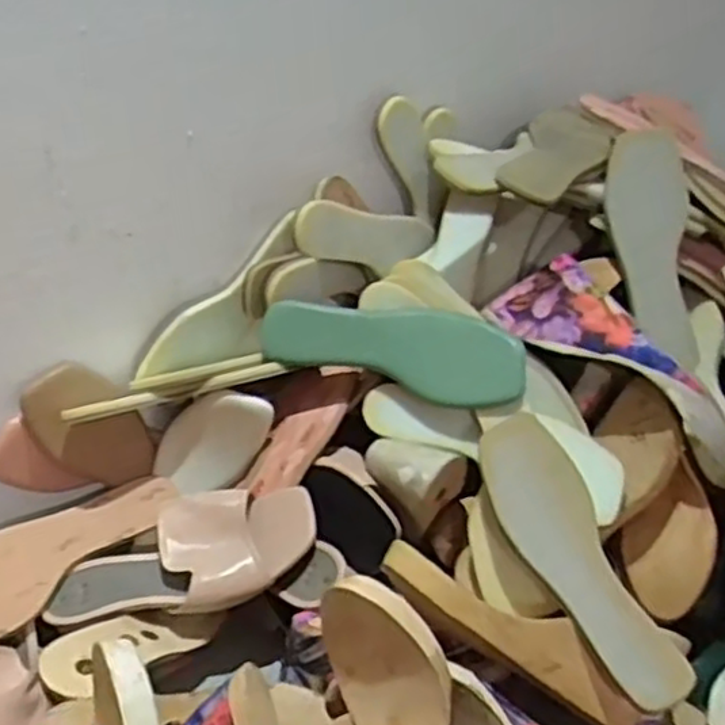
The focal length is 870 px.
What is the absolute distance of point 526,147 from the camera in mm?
850

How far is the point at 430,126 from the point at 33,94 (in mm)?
392

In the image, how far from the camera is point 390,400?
79.4cm

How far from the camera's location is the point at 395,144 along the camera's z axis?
2.758ft

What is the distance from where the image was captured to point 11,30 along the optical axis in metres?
0.614

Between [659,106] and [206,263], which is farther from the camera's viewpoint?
[659,106]

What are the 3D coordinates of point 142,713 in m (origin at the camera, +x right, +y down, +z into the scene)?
(-0.132, 0.211, 0.509)

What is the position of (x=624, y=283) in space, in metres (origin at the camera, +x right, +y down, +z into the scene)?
(0.243, -0.073, 0.819)

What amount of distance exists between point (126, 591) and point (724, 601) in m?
0.544

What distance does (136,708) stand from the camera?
0.508 meters

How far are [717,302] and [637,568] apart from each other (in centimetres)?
29.0

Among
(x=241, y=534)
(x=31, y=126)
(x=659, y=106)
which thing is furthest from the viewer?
(x=659, y=106)

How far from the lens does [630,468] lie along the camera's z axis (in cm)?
75.4

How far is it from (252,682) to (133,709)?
0.074 m

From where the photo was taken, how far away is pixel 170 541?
725mm

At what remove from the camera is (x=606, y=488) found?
0.710 metres

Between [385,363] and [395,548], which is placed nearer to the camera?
[395,548]

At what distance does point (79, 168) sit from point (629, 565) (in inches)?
22.53

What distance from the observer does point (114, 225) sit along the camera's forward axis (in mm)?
717

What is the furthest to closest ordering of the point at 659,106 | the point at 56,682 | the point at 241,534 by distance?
1. the point at 659,106
2. the point at 241,534
3. the point at 56,682

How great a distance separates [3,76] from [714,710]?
71.3 cm

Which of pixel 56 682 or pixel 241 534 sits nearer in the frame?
pixel 56 682

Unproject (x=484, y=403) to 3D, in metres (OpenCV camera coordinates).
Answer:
(0.106, 0.036, 0.760)
